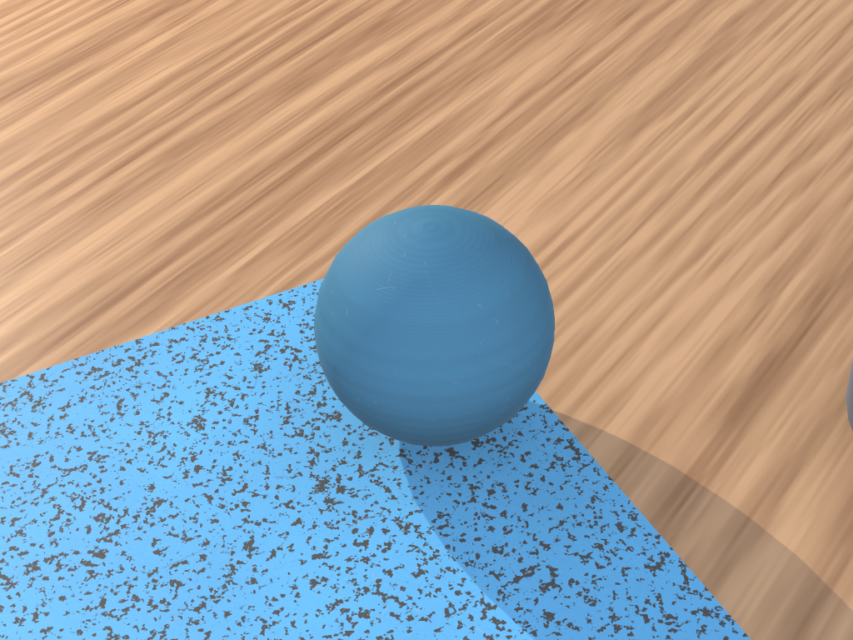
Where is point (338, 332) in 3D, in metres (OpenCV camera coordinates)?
(-0.020, 0.003, 0.303)

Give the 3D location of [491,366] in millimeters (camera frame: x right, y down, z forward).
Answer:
(14, 10, 297)

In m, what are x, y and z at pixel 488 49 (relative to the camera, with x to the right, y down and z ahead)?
(0.022, -0.098, 0.491)

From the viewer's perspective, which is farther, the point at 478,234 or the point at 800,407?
the point at 800,407

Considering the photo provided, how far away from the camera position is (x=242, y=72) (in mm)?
485

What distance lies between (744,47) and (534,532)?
0.246m

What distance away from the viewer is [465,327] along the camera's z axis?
293mm

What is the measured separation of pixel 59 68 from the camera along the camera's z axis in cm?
49.3

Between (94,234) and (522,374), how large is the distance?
0.165 meters

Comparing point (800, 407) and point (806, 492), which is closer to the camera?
point (806, 492)

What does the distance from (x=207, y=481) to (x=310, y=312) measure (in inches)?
2.65

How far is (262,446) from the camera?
1.091 feet

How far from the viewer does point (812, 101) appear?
1.484 feet

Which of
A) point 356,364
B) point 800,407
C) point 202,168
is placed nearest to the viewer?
point 356,364

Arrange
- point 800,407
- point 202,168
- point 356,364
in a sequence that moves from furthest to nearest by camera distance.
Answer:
1. point 202,168
2. point 800,407
3. point 356,364

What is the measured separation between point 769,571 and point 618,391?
2.59 inches

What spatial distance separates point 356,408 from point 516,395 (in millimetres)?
37

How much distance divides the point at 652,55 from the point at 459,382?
0.227 meters

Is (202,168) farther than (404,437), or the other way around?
(202,168)

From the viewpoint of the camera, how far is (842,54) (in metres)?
0.477

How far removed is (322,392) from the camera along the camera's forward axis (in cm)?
34.7

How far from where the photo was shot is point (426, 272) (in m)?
0.295

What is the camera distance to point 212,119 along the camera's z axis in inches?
18.09
